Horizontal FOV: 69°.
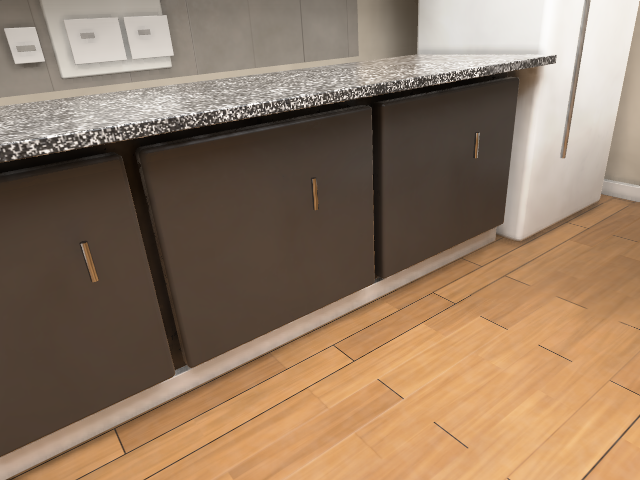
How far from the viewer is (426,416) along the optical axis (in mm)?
1374

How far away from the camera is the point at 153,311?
1.31 m

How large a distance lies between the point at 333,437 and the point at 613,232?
1951 millimetres

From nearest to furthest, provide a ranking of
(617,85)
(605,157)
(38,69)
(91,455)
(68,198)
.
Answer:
(68,198) < (91,455) < (38,69) < (617,85) < (605,157)

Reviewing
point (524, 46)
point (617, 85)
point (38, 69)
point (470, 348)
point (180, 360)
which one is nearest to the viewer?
point (180, 360)

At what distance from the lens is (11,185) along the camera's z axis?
39.93 inches

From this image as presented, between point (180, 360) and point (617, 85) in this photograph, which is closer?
point (180, 360)

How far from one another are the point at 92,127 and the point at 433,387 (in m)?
1.22

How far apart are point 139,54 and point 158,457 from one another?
1.55m

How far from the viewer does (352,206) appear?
64.83 inches

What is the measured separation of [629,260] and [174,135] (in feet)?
6.78

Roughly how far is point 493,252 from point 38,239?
6.405ft

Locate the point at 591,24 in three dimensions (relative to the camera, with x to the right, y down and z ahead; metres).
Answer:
(1.256, -0.997, 2.134)

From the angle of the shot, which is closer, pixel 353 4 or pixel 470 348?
pixel 470 348

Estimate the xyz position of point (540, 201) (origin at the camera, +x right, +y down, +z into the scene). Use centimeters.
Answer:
(112.4, -19.6, 235.2)

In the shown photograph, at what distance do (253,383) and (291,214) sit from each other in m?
0.58

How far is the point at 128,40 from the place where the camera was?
1.89m

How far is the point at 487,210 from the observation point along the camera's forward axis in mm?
2176

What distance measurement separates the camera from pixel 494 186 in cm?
215.0

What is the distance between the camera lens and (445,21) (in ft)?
7.60

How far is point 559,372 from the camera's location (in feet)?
4.94

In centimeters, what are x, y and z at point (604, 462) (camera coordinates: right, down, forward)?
(73.8, 57.7, 119.7)

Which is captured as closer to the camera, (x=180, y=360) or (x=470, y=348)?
(x=180, y=360)
